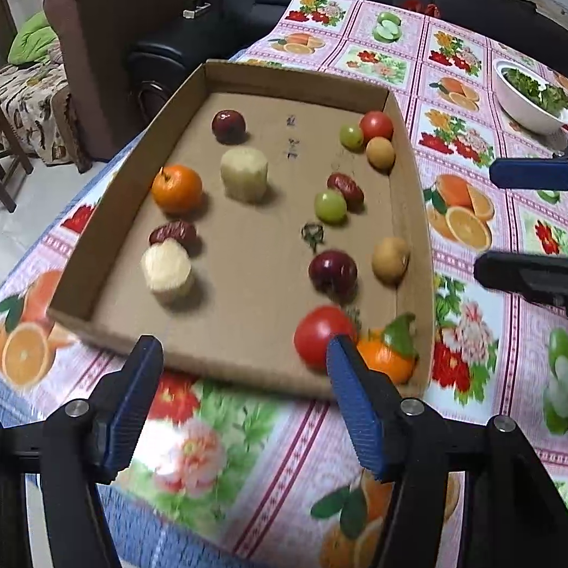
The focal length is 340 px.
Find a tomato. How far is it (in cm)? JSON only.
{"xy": [325, 320], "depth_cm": 16.4}
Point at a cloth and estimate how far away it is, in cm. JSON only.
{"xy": [219, 505], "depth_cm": 13.2}
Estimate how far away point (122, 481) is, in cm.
13.9
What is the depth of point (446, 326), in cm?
18.8
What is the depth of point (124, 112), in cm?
132.1
